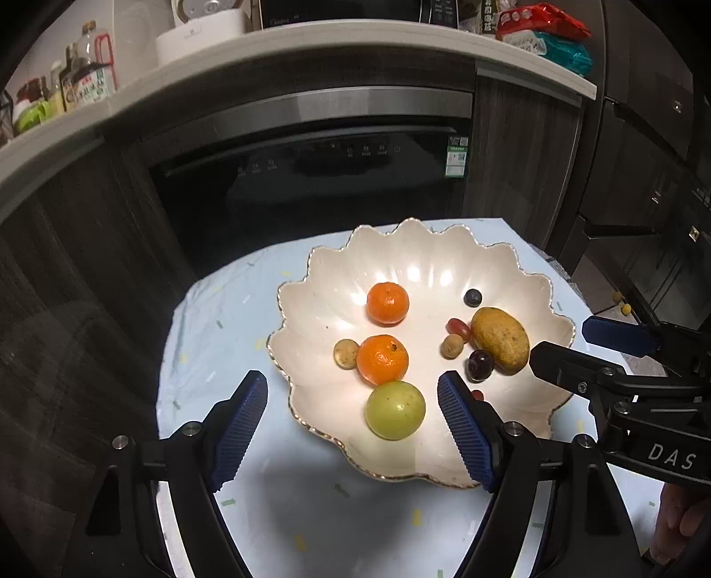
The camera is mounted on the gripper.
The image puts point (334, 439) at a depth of 16.4 cm.
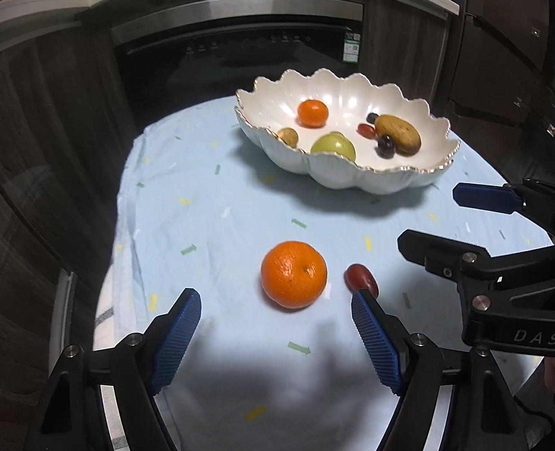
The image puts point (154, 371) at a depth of 6.0 cm.
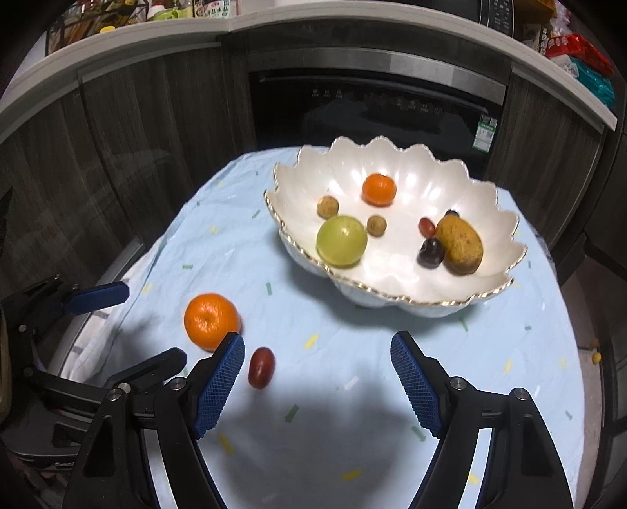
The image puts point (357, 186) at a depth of 31.8 cm.
